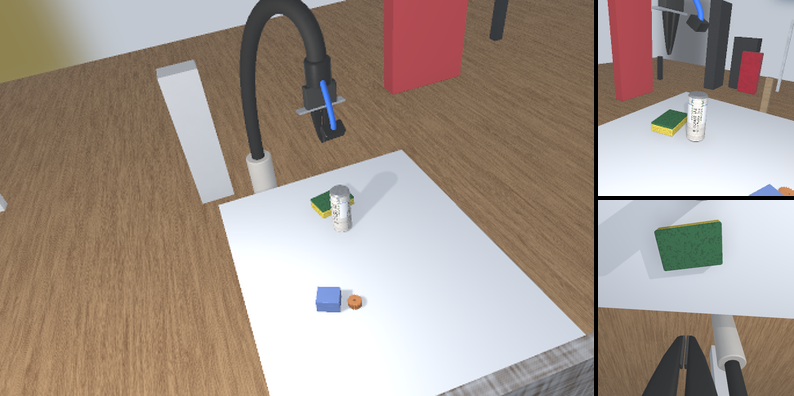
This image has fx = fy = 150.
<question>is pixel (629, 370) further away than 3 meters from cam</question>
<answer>no</answer>
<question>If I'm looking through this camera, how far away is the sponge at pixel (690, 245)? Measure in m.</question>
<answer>0.26 meters</answer>
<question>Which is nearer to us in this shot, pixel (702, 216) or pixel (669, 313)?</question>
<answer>pixel (702, 216)</answer>
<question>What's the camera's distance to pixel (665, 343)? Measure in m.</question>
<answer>1.52 meters</answer>
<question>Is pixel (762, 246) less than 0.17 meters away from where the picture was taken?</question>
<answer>no</answer>
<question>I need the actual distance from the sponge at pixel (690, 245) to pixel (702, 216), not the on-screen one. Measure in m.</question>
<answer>0.06 meters</answer>
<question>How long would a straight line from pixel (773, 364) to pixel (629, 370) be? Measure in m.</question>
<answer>1.68 meters</answer>
